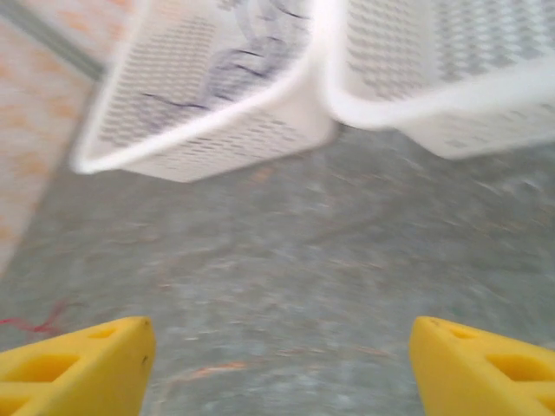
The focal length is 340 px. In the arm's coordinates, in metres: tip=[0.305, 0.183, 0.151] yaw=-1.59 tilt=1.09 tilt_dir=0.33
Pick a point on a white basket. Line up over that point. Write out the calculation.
White basket: pixel (455, 74)
Spot straight below the gripper: (415, 366)
Error right in the image ≈ 0.070 m
Error up in the image ≈ 0.191 m
Image right, in the arm's axes = (cos(yaw), sin(yaw)) = (cos(-1.59), sin(-1.59)) = (-0.019, -1.000)
Image up, in the arm's axes = (-sin(yaw), cos(yaw)) = (1.000, -0.019)
Move = error right × image right + error up × image up = 0.070 × (-0.019, -1.000) + 0.191 × (1.000, -0.019) = (0.190, -0.074) m
Target = tip + move = (0.305, 0.183) + (0.190, -0.074) = (0.495, 0.109) m
Distance to move = √(0.190² + (-0.074)²) = 0.204 m
Lined up before moving (within 0.02 m)? 0.204 ≥ 0.02, so no
